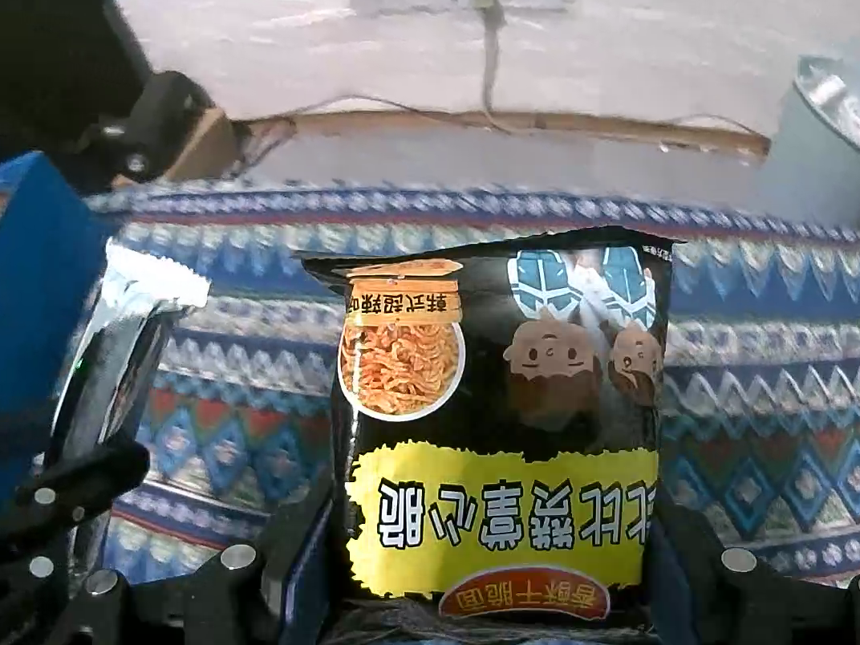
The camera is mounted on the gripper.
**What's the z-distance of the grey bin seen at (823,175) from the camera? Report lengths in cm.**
55.4 centimetres from the camera.

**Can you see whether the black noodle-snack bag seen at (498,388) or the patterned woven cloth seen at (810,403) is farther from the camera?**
The patterned woven cloth is the more distant one.

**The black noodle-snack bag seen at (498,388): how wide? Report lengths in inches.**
I'd say 2.5 inches.

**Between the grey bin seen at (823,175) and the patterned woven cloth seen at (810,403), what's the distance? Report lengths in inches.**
I get 19.7 inches.

